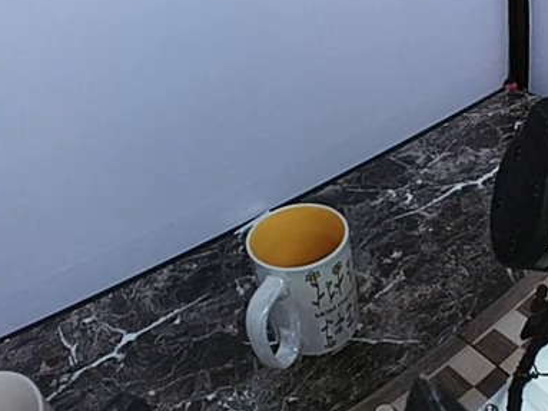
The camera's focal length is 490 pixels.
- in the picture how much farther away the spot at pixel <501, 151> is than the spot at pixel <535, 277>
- 0.227 metres
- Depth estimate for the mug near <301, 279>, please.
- 0.385 metres
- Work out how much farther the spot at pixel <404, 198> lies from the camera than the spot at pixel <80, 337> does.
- 0.099 metres
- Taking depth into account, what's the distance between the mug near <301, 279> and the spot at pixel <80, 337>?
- 0.292 metres
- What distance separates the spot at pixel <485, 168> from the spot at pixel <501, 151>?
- 0.054 metres
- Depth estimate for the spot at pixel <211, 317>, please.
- 0.516 metres
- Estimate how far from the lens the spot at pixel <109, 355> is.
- 0.491 metres
